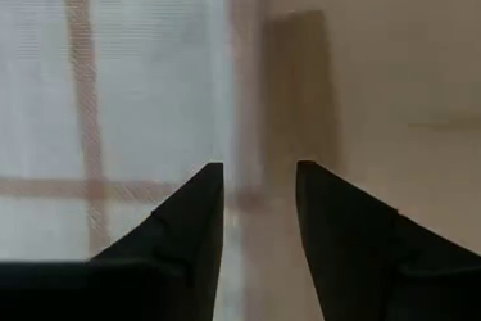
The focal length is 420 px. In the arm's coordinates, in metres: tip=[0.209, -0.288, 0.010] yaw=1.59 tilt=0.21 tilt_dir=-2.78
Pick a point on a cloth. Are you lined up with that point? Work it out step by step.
Cloth: pixel (36, 49)
Spot straight below the gripper: (264, 165)
Offset right in the image ≈ -0.068 m
Offset up in the image ≈ 0.036 m
Image right, in the arm's axes = (cos(yaw), sin(yaw)) = (cos(1.59), sin(1.59)) = (-0.019, 1.000)
Image up, in the arm's axes = (-sin(yaw), cos(yaw)) = (-1.000, -0.019)
Move = offset right × image right + offset up × image up = -0.068 × (-0.019, 1.000) + 0.036 × (-1.000, -0.019) = (-0.035, -0.069) m
Goal = tip + move = (0.209, -0.288) + (-0.035, -0.069) = (0.174, -0.357) m
Length of the move = √((-0.035)² + (-0.069)²) = 0.077 m
Lined up (within 0.02 m)? 0.077 ≥ 0.02, so no
